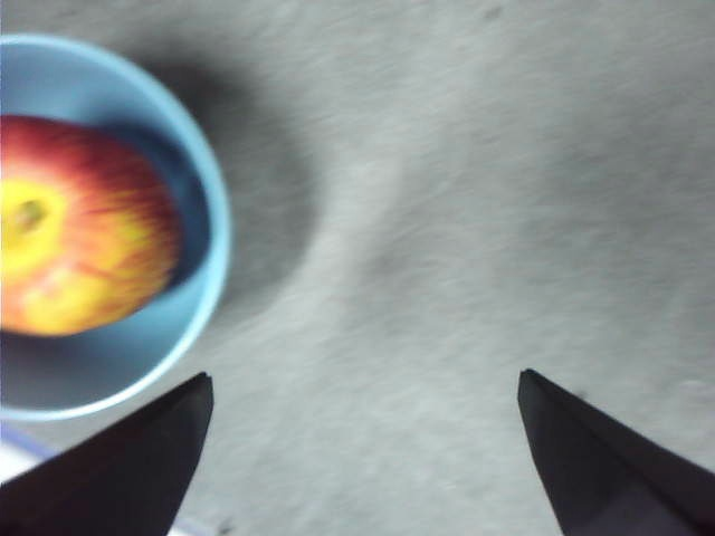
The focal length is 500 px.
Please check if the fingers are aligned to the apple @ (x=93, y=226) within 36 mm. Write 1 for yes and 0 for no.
0
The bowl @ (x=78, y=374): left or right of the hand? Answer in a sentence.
Relative to the end effector, the bowl @ (x=78, y=374) falls on the left.
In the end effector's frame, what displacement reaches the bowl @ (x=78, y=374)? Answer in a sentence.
Move the gripper 102 mm left, 28 mm down and 49 mm forward.
